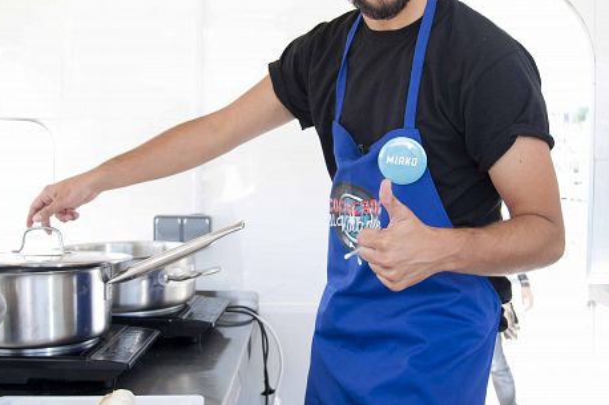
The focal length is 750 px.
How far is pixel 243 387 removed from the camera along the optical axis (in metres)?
1.89

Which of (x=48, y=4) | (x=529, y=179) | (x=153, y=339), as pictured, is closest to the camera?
(x=529, y=179)

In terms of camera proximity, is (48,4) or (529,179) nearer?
(529,179)

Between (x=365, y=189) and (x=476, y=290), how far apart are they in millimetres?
258

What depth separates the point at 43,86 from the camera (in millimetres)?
2155

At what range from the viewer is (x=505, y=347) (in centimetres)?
250

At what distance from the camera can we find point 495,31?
1294mm

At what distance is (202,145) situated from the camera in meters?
1.63

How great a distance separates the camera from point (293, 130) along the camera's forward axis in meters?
2.17

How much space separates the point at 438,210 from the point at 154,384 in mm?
572

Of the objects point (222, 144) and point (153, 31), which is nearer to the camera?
point (222, 144)

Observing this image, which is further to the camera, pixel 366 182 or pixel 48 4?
pixel 48 4

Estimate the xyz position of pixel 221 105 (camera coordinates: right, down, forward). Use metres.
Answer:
(-0.24, -0.28, 2.18)

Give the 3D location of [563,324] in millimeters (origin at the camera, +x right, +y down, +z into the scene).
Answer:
(773, 365, 2258)

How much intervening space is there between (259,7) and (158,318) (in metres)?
1.01

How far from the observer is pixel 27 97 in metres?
2.15

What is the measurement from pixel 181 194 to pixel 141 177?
567 millimetres

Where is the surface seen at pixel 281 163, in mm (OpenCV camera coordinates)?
(-68, -113, 2181)

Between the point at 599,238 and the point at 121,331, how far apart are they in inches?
56.5

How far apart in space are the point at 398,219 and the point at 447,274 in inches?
10.9

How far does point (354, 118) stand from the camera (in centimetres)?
137

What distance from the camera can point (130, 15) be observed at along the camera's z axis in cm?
216

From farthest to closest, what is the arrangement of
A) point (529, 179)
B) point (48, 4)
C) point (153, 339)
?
point (48, 4)
point (153, 339)
point (529, 179)
